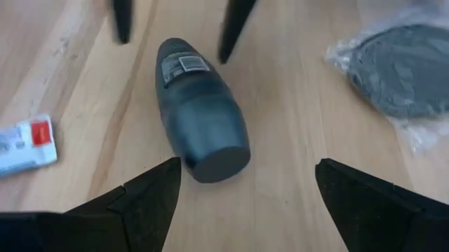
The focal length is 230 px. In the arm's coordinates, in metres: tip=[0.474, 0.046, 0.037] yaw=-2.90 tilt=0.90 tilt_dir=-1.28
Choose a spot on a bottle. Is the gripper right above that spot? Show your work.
Bottle: at (203, 133)
Going straight down, the gripper lands at: (247, 184)
Offset right in the picture ≈ -0.020 m
Offset up in the picture ≈ 0.013 m
Picture right, in the arm's axes = (cos(yaw), sin(yaw)) = (cos(-2.90), sin(-2.90)) = (-0.971, -0.239)
Picture up, in the arm's axes = (-sin(yaw), cos(yaw)) = (0.239, -0.971)
Move = offset right × picture right + offset up × picture up = -0.020 × (-0.971, -0.239) + 0.013 × (0.239, -0.971) = (0.023, -0.008) m
Goal = tip + move = (0.474, 0.046) + (0.023, -0.008) = (0.497, 0.038) m
Distance to move = √(0.023² + (-0.008)²) = 0.024 m
Lined up (within 0.02 m)? 0.024 ≥ 0.02, so no
